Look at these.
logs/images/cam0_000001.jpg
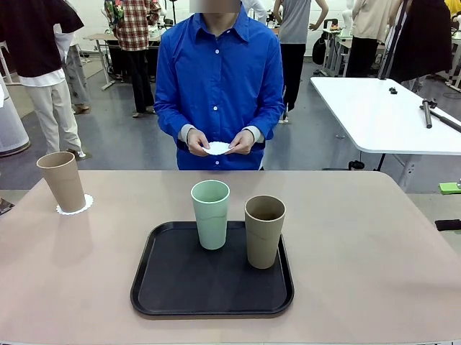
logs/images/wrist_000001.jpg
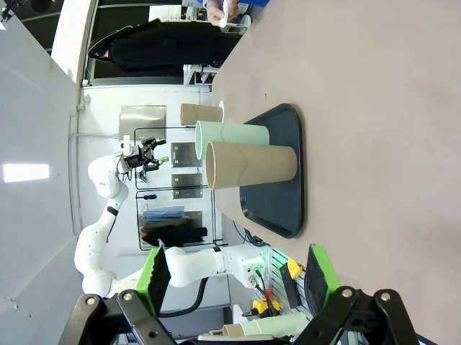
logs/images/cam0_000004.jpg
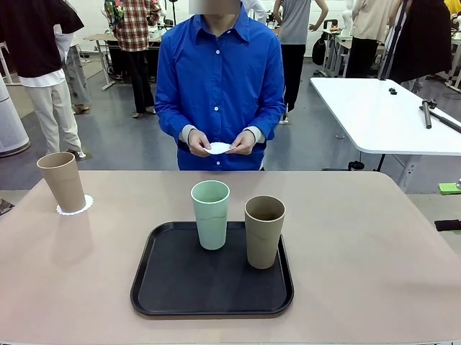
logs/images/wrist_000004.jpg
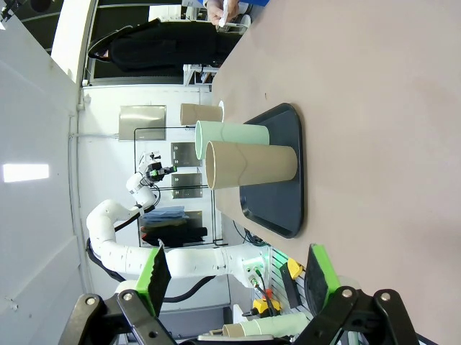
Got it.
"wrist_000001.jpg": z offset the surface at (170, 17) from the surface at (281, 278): 1.852 meters
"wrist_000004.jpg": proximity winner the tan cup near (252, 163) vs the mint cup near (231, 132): the tan cup
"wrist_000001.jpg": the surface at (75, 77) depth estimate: 3.368 meters
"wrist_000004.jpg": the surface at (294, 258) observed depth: 0.491 meters
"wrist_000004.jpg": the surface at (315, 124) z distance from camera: 0.413 meters
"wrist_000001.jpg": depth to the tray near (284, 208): 0.519 meters
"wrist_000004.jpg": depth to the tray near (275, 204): 0.562 meters
